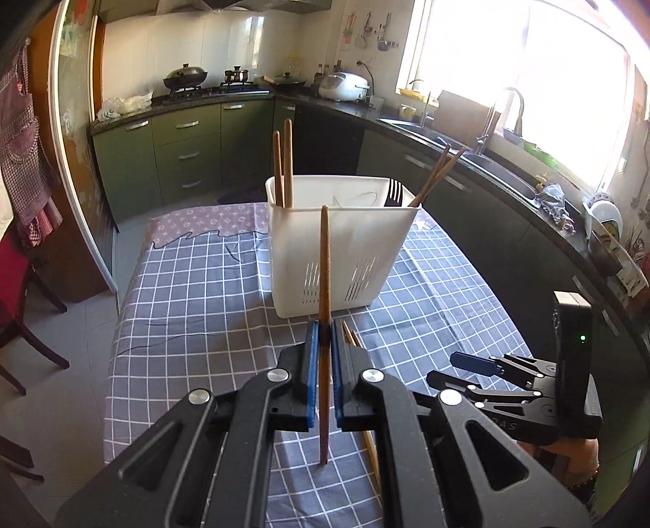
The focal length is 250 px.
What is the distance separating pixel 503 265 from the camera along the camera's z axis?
2.353ft

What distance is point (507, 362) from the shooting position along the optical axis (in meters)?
0.192

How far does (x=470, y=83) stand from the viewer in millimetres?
973

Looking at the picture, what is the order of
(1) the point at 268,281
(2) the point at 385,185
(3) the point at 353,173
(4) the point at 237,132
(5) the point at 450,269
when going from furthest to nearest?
(4) the point at 237,132 → (3) the point at 353,173 → (5) the point at 450,269 → (1) the point at 268,281 → (2) the point at 385,185

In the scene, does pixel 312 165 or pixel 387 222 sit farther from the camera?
pixel 312 165

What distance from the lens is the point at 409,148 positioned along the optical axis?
2.872ft

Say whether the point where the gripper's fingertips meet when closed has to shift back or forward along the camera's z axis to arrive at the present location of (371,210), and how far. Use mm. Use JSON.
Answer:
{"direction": "forward", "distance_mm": 77}

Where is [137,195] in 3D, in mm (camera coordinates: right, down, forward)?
(-1249, -474, 1293)

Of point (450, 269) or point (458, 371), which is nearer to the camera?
point (458, 371)

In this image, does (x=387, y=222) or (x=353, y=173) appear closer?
(x=387, y=222)

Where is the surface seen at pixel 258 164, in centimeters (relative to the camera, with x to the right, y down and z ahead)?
(-50.2, -78.6, 177.7)

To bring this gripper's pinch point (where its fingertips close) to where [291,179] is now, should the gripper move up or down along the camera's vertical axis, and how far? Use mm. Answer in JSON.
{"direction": "up", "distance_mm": 95}

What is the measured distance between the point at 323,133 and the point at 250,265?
45.22 inches

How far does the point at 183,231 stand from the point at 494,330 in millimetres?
552

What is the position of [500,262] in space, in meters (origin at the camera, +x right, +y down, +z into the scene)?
(0.630, -0.012, 0.726)

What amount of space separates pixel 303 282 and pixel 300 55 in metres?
2.334

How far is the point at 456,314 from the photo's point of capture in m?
0.340

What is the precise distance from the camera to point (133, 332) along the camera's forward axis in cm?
24.1

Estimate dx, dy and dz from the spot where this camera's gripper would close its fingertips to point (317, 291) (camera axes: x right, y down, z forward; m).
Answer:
(-0.006, -0.008, 0.142)

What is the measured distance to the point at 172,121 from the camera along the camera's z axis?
3.720ft

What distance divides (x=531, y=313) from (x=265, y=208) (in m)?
0.924

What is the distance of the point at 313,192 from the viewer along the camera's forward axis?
0.245 metres

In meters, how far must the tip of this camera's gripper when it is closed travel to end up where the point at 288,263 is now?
0.110

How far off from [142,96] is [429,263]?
1892mm

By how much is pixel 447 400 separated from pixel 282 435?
198 mm

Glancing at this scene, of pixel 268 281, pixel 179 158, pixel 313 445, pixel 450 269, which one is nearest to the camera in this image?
pixel 313 445

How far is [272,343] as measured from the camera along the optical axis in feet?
0.891
